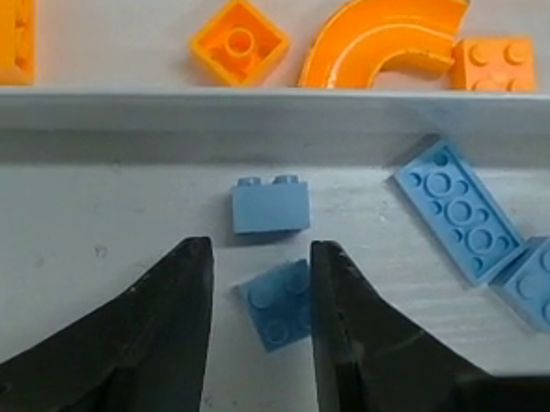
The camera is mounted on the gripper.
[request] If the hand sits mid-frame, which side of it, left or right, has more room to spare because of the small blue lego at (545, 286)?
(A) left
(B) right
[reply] (A)
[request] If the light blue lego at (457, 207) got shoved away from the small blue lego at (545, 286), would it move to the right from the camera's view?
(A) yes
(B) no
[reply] (B)
